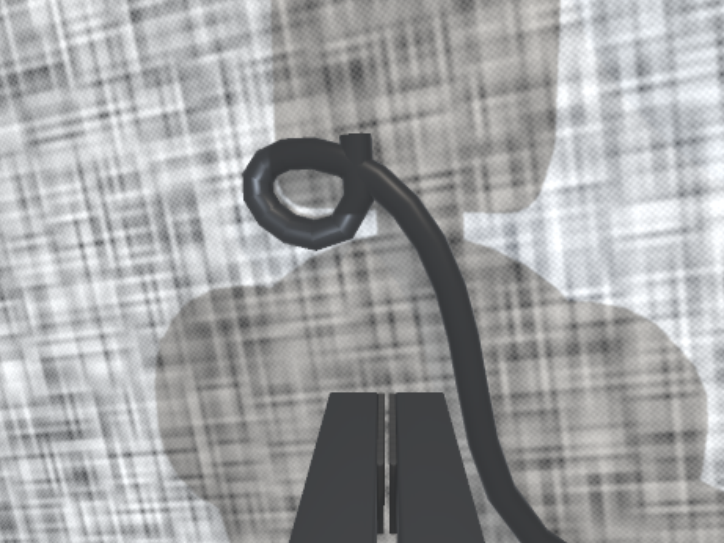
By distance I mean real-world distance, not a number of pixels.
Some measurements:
What's the spatial distance between the spot at pixel 398,247 and the spot at pixel 65,391?
9.5 cm
Could you estimate how far the spot at pixel 398,247 is from the camera?
11.2 cm
Compute the depth of the spot at pixel 583,250 in camera coordinates.
10.4 cm
What's the depth of the spot at pixel 319,77 in this frame?
11.0 cm
